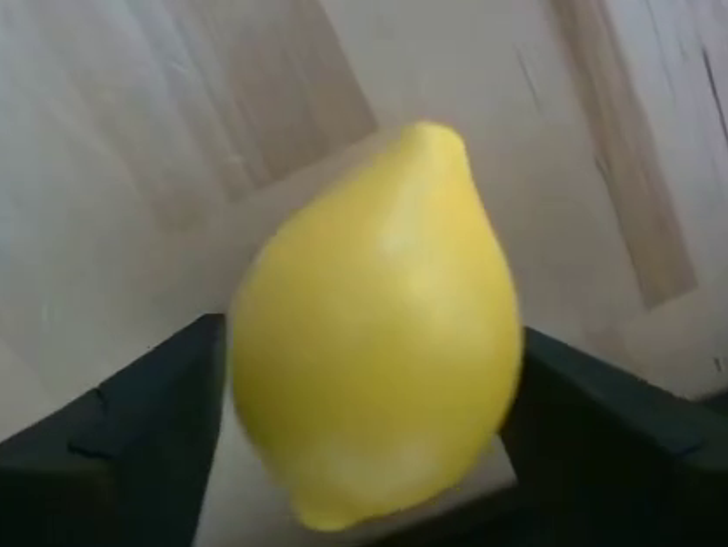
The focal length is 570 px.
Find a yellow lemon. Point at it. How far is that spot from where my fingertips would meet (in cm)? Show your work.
Where the fingertips would meet: pixel (369, 337), depth: about 10.9 cm
Yellow lemon: pixel (373, 349), depth: about 7.6 cm
Forward = object depth - fingertip depth = 7.6 - 10.9 = -3.3 cm
Right of the fingertips: about -0.3 cm
Down from the fingertips: about -0.4 cm
Distance = sqrt(forward^2 + right^2 + down^2) = sqrt((-3.3)^2 + (-0.3)^2 + (-0.4)^2) = 3.3 cm
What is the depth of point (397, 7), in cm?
9.4
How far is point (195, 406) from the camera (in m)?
0.079
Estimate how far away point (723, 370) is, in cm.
11.6
